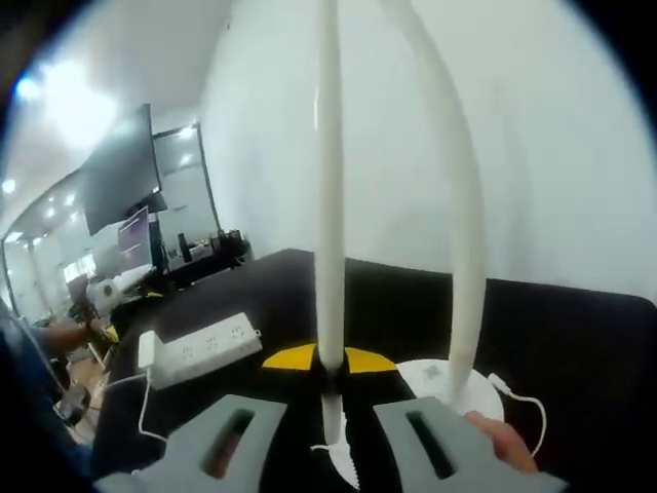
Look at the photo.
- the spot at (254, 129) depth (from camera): 34.2 inches
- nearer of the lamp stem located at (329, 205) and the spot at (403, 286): the lamp stem located at (329, 205)
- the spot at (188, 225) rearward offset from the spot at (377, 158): 74.5 inches
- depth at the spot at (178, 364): 8.6 inches
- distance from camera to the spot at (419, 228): 15.9 inches
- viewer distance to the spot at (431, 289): 13.2 inches
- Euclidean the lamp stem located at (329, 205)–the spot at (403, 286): 13.1 inches
